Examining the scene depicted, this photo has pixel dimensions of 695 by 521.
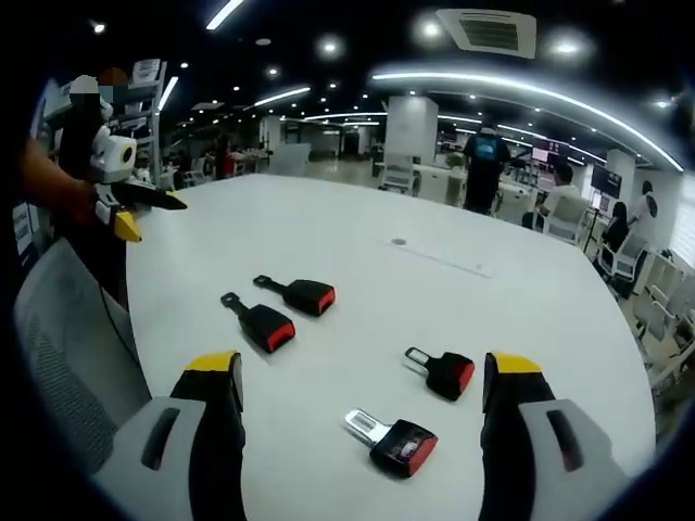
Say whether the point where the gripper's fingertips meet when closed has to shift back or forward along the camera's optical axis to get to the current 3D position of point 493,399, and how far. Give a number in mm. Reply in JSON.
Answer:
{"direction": "back", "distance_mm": 73}

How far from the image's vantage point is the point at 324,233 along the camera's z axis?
0.66 m

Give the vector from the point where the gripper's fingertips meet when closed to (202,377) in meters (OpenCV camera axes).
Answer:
(-0.051, -0.024, -0.073)

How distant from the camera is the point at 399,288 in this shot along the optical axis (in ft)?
1.39

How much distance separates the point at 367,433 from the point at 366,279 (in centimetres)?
29.9

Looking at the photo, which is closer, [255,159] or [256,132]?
[255,159]

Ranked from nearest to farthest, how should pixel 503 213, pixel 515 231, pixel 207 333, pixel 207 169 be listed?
pixel 207 333
pixel 515 231
pixel 503 213
pixel 207 169

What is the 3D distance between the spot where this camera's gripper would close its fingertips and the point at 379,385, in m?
0.14

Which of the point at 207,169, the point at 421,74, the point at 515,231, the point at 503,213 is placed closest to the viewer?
the point at 515,231

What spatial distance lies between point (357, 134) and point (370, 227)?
583.6 centimetres

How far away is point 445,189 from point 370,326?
9.633ft

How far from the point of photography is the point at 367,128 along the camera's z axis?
5.47 metres

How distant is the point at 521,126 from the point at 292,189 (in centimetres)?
589.2

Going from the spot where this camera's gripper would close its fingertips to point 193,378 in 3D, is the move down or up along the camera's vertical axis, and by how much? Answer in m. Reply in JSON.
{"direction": "up", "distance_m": 0.024}

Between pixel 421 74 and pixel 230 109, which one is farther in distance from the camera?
pixel 230 109

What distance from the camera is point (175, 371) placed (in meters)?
0.20

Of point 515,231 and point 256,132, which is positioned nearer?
point 515,231

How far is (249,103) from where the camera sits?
195.07 inches

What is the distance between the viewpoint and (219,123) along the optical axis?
4.85 meters

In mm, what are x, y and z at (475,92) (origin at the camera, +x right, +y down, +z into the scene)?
(2535, -3456, 3414)

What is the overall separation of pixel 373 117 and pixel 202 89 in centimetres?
465.8

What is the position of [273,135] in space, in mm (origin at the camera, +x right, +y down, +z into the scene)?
(-2314, -3452, 5574)

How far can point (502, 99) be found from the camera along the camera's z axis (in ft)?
10.51

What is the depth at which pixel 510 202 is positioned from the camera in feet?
7.81

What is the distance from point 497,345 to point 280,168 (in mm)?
1788

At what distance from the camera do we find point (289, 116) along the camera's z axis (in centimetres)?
565.3

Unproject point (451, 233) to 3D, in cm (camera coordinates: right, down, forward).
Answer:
(32.7, -7.7, 72.9)
